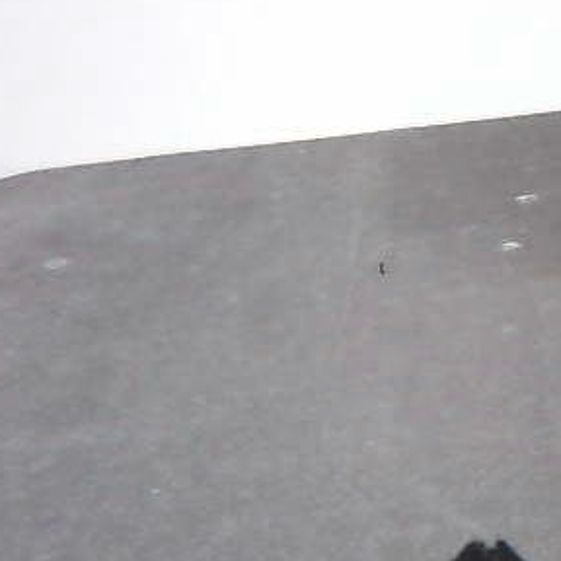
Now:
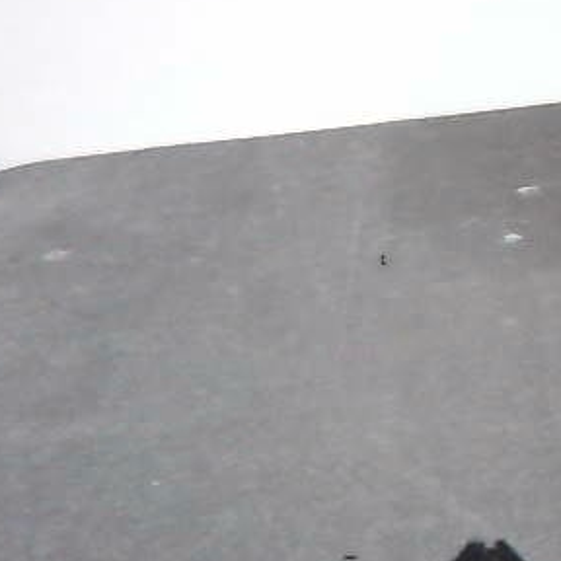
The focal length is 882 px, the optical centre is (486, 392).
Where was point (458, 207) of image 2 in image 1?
[457, 215]
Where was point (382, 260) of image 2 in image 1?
[381, 268]
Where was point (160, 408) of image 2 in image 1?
[160, 416]
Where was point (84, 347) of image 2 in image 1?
[84, 355]
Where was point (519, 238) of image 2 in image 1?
[517, 246]
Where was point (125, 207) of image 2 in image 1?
[125, 215]
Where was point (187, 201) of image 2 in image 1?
[187, 209]
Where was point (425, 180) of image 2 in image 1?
[424, 188]
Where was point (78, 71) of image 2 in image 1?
[79, 80]
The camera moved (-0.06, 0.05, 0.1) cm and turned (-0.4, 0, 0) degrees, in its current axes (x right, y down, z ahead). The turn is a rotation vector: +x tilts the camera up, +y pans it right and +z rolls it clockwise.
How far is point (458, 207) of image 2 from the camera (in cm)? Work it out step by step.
In image 1: (457, 215)
Lens distortion: small
With the camera's turn undone = (457, 215) rotated by (0.4, 0, 0) degrees = (457, 209)
Disparity in y = 209 - 207 = 2 px, too small to triangulate
Depth: about 55.7 cm
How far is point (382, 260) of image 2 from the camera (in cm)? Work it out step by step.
In image 1: (381, 268)
Lens distortion: small
With the camera's turn undone = (381, 268) rotated by (0.4, 0, 0) degrees = (381, 262)
Disparity in y = 262 - 260 = 2 px, too small to triangulate
Depth: about 50.2 cm
